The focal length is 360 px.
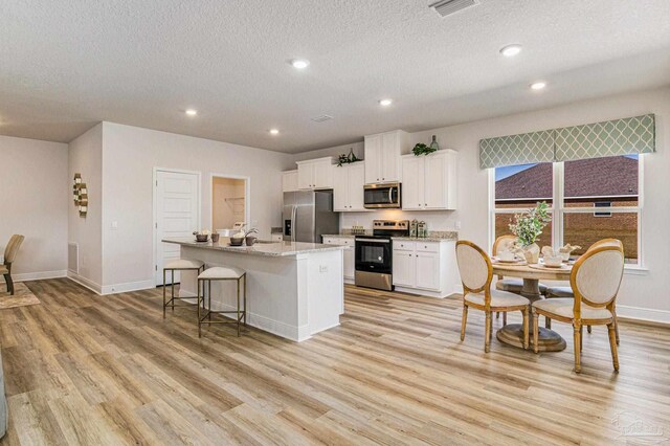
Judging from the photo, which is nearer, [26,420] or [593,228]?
[26,420]

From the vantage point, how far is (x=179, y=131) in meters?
6.09

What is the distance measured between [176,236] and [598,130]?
21.1 feet

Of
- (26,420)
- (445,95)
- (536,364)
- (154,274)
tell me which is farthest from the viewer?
(154,274)

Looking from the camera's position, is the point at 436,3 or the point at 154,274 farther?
the point at 154,274

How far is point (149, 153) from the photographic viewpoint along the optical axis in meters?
5.96

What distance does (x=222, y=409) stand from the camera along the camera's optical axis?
7.32 feet

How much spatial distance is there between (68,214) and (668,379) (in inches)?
357

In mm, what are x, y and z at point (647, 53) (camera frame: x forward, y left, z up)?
(3176, -2748, 1487)

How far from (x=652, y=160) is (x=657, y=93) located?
753 millimetres

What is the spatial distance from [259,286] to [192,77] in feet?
7.51

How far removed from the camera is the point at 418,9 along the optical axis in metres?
2.55

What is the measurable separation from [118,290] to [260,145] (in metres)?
3.57

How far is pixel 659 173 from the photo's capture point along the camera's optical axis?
409cm

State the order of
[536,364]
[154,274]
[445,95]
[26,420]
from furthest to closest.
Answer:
[154,274], [445,95], [536,364], [26,420]

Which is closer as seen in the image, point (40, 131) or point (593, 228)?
point (593, 228)

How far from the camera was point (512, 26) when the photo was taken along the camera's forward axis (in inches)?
108

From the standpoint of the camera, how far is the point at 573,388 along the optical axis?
2494 millimetres

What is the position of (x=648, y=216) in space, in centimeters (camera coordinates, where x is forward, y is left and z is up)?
(416, -361, 8)

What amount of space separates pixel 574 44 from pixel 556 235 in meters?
2.57

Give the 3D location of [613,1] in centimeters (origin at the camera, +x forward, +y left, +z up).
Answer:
(241, -186, 148)

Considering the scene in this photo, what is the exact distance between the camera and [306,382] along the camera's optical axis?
8.55ft

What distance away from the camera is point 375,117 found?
17.2ft
